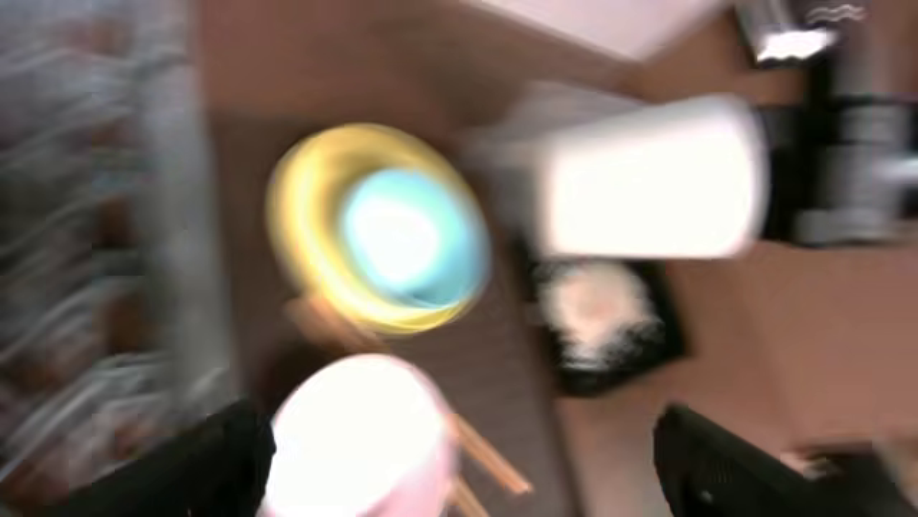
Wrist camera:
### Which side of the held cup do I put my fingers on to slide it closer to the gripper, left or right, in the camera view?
Right.

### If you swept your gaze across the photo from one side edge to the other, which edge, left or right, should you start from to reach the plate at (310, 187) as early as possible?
Left.

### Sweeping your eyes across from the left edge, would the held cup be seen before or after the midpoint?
After.

